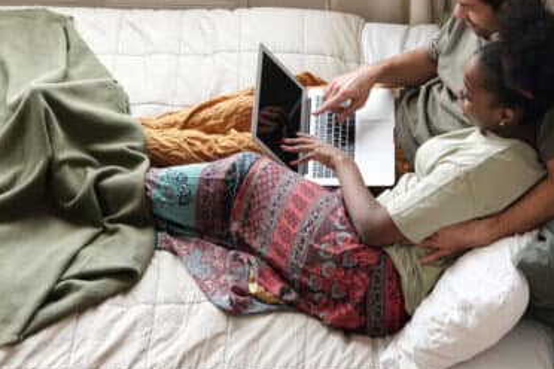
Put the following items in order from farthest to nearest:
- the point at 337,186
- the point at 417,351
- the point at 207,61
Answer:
the point at 207,61, the point at 337,186, the point at 417,351

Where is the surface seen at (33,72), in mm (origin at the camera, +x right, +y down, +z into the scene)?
(-559, -259, 2723)

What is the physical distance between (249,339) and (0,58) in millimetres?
1066

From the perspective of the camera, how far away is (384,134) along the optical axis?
2.50 metres

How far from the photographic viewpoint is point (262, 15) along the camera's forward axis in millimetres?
2954

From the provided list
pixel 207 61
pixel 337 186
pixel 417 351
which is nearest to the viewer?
pixel 417 351

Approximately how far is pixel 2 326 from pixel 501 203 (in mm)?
920

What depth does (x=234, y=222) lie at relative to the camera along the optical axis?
2292 millimetres

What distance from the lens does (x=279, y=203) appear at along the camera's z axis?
7.36 ft

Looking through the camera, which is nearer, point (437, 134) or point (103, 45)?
point (437, 134)

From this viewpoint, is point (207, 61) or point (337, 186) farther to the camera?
point (207, 61)

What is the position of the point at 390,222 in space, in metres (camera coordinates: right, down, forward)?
(0.20, 0.07, 2.09)

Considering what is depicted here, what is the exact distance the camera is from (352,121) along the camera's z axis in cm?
254

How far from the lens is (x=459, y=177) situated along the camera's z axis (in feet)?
6.76

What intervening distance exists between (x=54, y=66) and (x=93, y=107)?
0.29 metres

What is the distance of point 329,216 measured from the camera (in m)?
2.19

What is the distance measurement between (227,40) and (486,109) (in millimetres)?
984

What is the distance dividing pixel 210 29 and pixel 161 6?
1.54 ft

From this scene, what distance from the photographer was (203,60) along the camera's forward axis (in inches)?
112

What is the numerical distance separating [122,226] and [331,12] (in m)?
0.97

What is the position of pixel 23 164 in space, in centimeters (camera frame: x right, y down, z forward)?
(-52, -4, 242)

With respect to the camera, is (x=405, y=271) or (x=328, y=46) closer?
(x=405, y=271)

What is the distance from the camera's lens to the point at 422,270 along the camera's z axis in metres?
2.11
